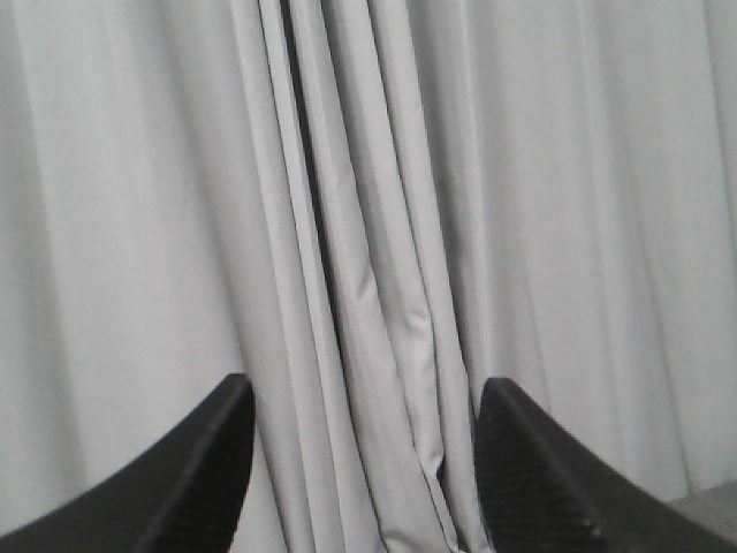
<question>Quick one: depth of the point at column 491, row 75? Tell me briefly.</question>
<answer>About 67.4 cm.</answer>
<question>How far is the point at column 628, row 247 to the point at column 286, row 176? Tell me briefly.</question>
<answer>They're about 43.5 cm apart.</answer>
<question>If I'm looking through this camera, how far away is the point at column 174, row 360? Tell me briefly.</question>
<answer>Close to 58.3 cm.</answer>
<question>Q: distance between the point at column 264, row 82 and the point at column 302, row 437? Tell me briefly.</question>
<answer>They're about 37.8 cm apart.</answer>
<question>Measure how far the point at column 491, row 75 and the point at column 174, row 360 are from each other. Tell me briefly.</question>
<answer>I get 47.7 cm.</answer>
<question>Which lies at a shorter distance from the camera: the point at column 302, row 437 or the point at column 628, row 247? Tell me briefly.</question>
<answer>The point at column 302, row 437 is in front.</answer>
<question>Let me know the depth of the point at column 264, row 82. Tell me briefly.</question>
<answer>Close to 58.1 cm.</answer>
